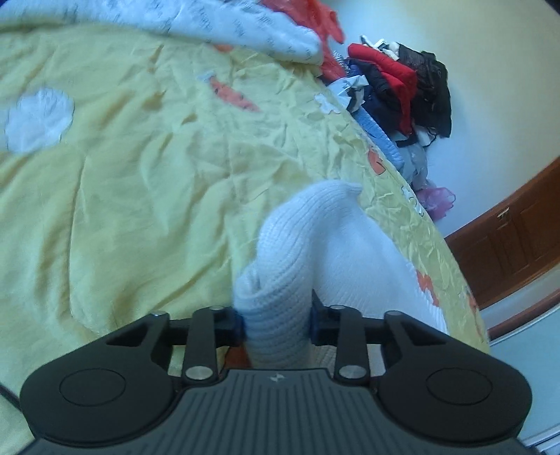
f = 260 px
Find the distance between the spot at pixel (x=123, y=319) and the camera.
about 11.2 cm

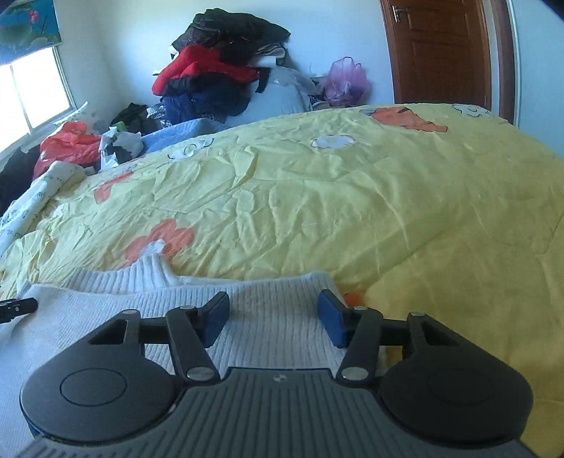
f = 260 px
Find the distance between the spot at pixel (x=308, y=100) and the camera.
about 155.5 cm

